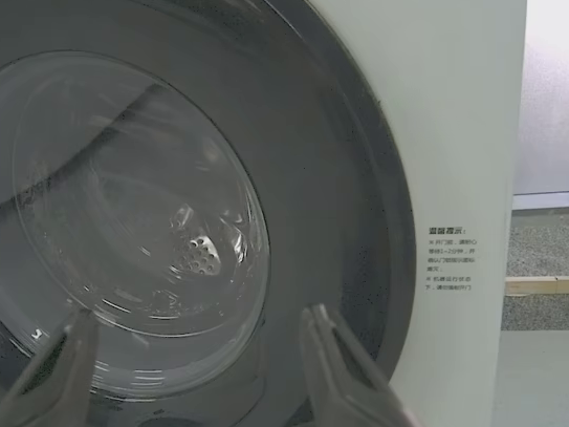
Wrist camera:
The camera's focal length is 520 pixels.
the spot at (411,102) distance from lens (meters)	0.35
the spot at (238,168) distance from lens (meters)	0.38
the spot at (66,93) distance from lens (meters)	0.40
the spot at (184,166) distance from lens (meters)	0.40
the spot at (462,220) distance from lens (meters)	0.37
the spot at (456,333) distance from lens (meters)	0.39
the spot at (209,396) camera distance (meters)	0.43
